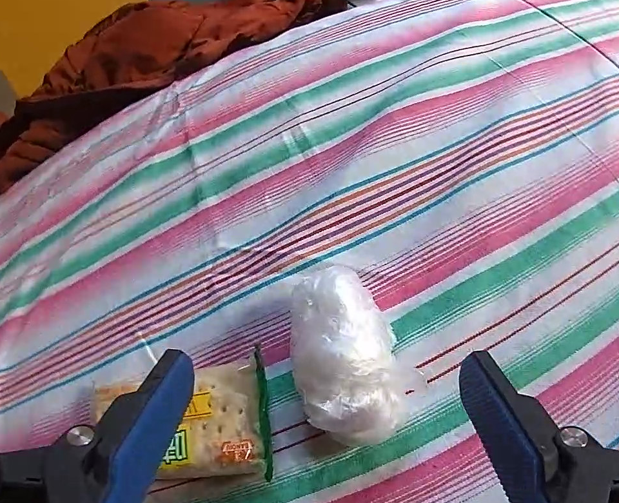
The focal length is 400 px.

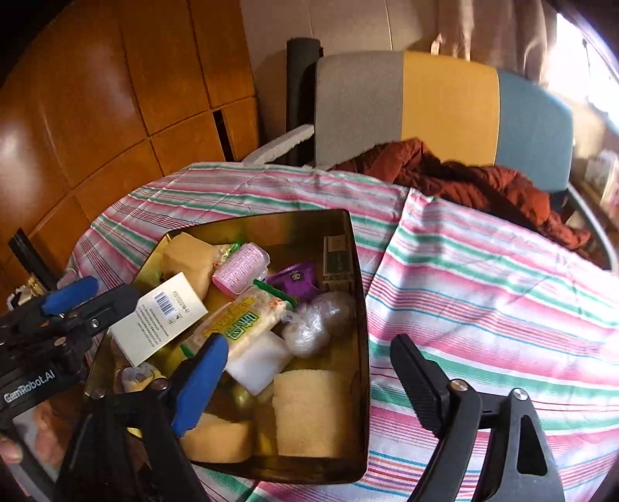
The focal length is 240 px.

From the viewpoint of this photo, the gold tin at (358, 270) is 0.211 meters away.
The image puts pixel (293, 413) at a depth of 0.140 meters.
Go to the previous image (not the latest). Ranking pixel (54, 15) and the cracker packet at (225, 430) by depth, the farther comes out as pixel (54, 15).
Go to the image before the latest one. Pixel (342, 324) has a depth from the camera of 0.148 meters.
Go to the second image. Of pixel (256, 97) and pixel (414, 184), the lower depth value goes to pixel (414, 184).
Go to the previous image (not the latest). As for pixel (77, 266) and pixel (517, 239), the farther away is pixel (77, 266).
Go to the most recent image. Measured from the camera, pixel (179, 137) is 0.846 meters away.
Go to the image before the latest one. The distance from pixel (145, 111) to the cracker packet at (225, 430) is 0.289 meters.
